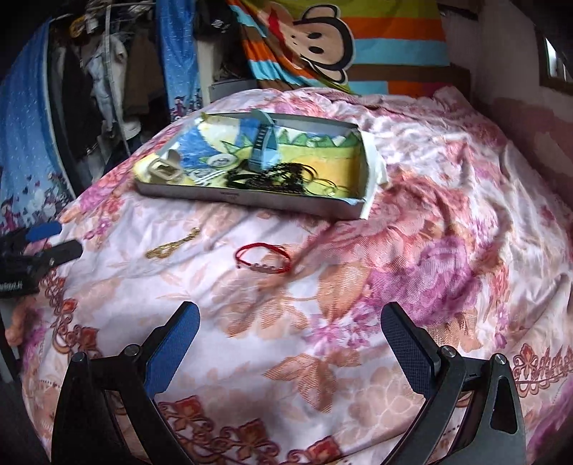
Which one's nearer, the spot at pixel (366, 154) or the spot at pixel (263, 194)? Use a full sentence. Of the spot at pixel (366, 154) and the spot at pixel (263, 194), the camera is closer to the spot at pixel (263, 194).
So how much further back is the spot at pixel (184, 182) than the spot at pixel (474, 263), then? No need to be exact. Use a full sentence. In this image, the spot at pixel (184, 182) is behind the spot at pixel (474, 263) by roughly 13 cm.
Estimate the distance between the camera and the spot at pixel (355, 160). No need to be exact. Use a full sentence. From the viewpoint of this photo, the spot at pixel (355, 160) is 33 cm away.
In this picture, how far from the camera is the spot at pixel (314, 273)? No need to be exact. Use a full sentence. From where the picture was taken, the spot at pixel (314, 273) is about 19 cm away.
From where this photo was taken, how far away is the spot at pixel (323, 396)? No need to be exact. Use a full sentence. The range from the camera to the spot at pixel (323, 396) is 12 cm.
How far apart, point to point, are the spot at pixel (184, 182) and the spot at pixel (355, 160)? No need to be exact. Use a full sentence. The spot at pixel (184, 182) and the spot at pixel (355, 160) sit about 28 cm from each other.
